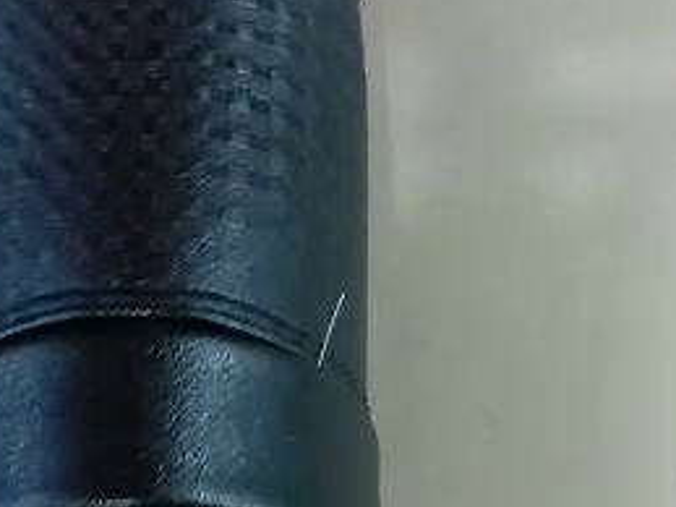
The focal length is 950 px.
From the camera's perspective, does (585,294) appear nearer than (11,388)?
No

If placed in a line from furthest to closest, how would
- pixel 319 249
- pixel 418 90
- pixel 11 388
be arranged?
pixel 418 90 → pixel 319 249 → pixel 11 388

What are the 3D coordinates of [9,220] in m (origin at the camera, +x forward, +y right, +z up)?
(0.113, -0.041, 0.005)

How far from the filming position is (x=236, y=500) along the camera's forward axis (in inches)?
3.92

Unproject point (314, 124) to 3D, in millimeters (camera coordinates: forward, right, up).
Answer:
(129, -3, 18)

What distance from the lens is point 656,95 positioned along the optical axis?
7.29 inches

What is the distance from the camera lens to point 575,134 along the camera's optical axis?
0.610ft

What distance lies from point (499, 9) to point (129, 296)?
0.11m

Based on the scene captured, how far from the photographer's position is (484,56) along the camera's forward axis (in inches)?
7.24

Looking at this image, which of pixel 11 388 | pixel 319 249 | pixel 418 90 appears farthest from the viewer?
pixel 418 90

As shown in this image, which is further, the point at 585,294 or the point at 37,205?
the point at 585,294

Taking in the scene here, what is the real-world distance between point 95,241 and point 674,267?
12.7cm

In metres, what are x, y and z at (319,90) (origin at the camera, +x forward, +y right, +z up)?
(0.132, -0.003, 0.023)

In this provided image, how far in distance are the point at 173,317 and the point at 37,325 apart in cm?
1.6

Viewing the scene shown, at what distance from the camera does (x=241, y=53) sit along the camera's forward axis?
0.413ft

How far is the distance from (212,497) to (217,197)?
0.04 m

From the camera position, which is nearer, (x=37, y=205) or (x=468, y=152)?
(x=37, y=205)

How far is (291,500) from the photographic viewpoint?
0.10 metres

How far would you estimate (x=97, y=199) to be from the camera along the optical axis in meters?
0.11

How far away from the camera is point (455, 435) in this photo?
193 mm

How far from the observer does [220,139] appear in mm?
120

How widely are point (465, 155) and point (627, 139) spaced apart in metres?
0.03
